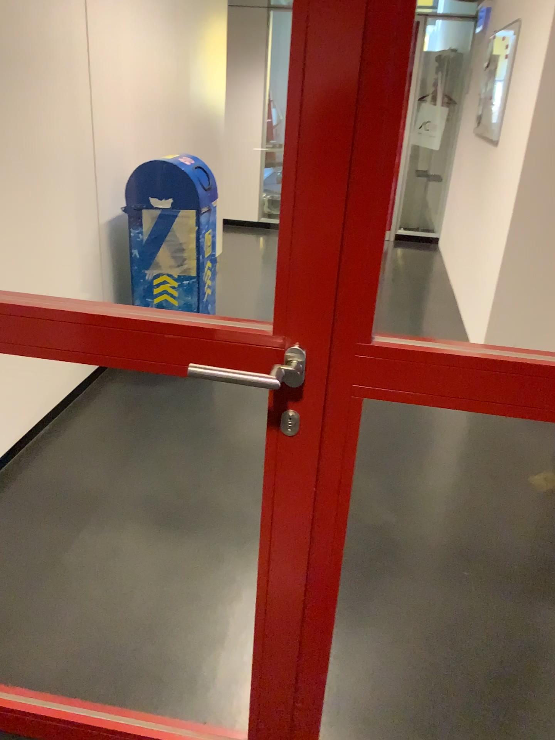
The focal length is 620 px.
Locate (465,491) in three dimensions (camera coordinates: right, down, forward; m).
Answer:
(0.76, 0.50, 2.50)

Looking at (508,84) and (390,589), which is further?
(508,84)

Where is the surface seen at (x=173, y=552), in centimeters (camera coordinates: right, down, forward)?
(-35, 62, 207)

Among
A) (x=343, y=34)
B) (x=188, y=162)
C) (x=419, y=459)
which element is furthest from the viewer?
(x=188, y=162)

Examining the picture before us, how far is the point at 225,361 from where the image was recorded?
97 centimetres

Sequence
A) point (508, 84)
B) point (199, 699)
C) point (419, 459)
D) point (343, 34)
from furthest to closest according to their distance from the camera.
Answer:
point (508, 84) > point (419, 459) > point (199, 699) > point (343, 34)

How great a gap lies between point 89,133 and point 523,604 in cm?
259

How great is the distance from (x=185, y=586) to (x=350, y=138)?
154 centimetres

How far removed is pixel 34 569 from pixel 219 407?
1269 mm

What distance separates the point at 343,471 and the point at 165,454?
5.59ft

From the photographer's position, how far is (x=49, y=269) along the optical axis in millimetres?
2578

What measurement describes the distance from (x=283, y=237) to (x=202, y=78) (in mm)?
4027

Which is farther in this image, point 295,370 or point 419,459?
point 419,459

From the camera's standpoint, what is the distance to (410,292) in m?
2.09

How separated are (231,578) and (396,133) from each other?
1.56 meters

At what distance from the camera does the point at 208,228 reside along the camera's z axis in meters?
3.09

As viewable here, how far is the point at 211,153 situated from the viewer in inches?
191

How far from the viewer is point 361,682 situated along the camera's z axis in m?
1.66

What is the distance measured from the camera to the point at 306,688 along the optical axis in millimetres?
1239

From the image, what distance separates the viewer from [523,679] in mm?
1704

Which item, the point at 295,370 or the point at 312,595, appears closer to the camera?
the point at 295,370

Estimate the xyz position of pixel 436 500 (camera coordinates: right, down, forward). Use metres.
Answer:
(0.62, 0.52, 2.44)

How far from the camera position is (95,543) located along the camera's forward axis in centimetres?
209
